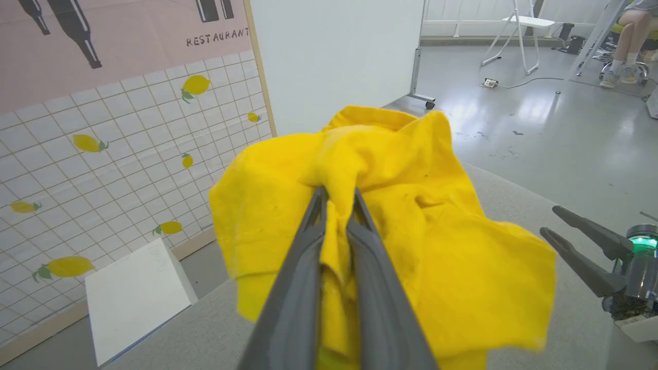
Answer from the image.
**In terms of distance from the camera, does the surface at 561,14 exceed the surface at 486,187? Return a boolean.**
true

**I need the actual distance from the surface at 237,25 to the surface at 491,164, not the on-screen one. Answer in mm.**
1308

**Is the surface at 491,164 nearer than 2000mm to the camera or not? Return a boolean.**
true

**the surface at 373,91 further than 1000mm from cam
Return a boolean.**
true

